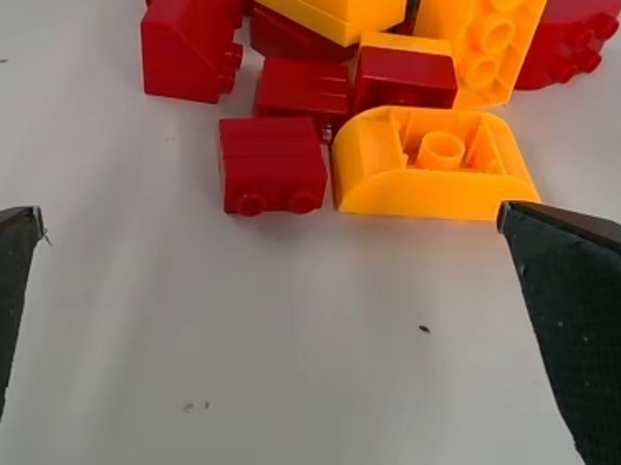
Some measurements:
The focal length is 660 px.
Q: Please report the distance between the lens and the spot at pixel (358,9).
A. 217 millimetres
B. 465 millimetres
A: A
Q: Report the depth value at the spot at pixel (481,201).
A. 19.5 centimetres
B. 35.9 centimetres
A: A
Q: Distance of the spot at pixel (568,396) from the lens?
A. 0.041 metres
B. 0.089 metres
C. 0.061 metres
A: B
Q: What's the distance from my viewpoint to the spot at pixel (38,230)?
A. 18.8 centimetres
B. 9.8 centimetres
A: B
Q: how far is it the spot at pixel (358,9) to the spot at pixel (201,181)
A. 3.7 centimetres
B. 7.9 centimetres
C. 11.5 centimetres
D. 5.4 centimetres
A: B
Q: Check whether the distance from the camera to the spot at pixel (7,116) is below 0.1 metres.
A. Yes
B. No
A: B
